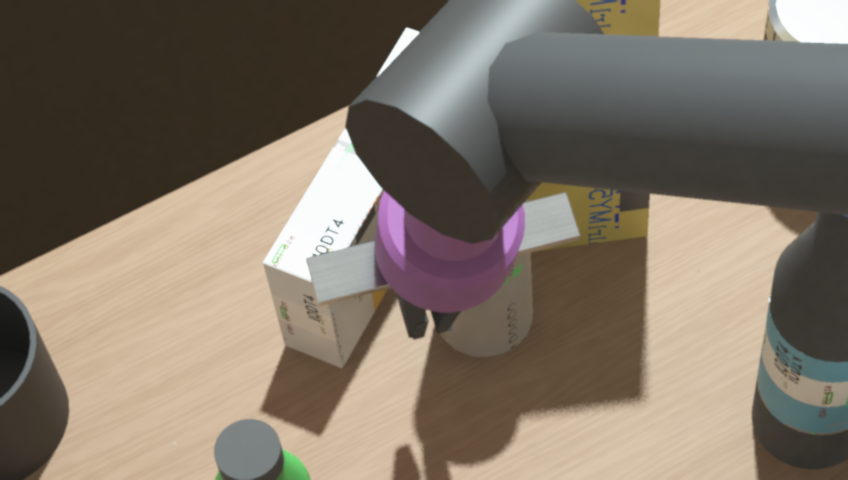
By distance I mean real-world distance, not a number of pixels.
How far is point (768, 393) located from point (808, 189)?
0.396 meters

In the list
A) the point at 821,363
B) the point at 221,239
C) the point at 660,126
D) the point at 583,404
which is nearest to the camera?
the point at 660,126

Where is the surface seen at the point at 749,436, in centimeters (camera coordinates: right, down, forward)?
(17.0, 10.3, 100.1)

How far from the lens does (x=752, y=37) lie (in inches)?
44.95

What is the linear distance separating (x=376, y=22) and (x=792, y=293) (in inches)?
28.59

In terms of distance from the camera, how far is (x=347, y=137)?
1015 mm

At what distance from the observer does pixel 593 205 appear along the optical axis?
1038 mm

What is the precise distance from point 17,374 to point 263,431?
0.244 metres

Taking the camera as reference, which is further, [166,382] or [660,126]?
[166,382]

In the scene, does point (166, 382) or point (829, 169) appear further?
point (166, 382)

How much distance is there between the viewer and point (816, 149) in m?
0.562

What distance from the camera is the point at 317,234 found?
98.3 cm

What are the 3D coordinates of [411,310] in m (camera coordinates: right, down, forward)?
(-0.006, 0.033, 0.900)

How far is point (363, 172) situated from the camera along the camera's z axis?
39.45 inches

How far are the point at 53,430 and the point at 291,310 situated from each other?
14.2 centimetres

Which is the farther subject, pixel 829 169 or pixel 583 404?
pixel 583 404

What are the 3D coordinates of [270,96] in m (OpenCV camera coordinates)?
(-0.124, -0.116, 1.544)

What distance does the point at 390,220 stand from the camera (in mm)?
807

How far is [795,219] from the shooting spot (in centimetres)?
107.1

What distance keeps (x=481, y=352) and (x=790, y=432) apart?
0.171 m

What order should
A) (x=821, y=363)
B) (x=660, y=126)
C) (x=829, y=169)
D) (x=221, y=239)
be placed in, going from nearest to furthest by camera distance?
(x=829, y=169), (x=660, y=126), (x=821, y=363), (x=221, y=239)

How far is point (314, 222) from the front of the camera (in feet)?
3.239
